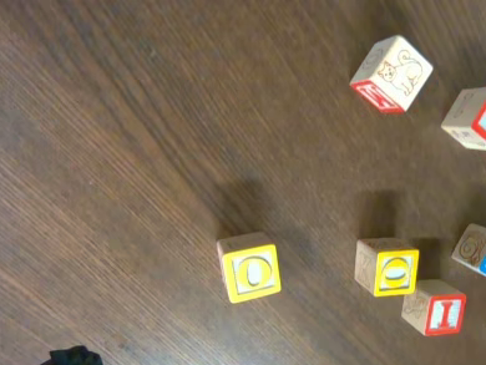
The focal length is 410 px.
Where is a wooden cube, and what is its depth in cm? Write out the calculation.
Pixel: (394, 70)
Endpoints: (372, 104), (411, 46)
Size in the image = √((411 - 372)² + (104 - 46)²) = 70 px
Physical size ≈ 3.9 cm
Distance from the camera = focal length · physical size / size in the image = 410 · 3.9 / 70 = 22.8 cm
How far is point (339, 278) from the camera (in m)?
0.284
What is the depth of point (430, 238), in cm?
30.0
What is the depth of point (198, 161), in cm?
23.7
